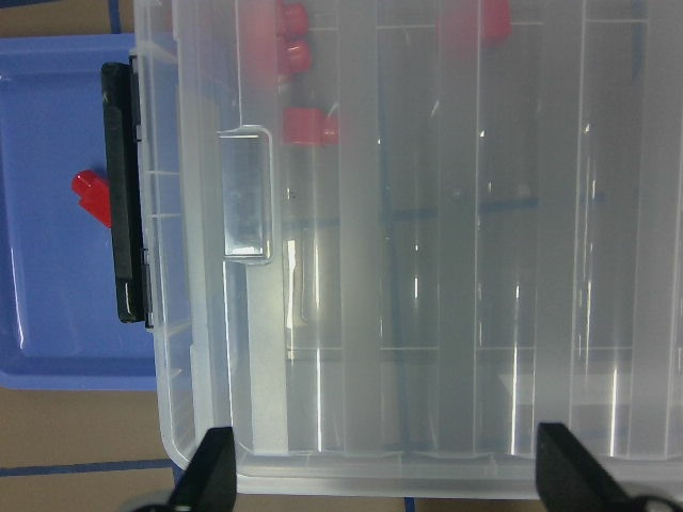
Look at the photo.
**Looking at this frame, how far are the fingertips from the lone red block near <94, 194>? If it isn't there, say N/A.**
About 38.9 centimeters from the lone red block near <94, 194>.

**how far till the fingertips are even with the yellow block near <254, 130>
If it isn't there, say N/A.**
N/A

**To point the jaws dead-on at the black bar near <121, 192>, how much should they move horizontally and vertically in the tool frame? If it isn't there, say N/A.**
That's 16.1 centimeters left and 8.1 centimeters up.

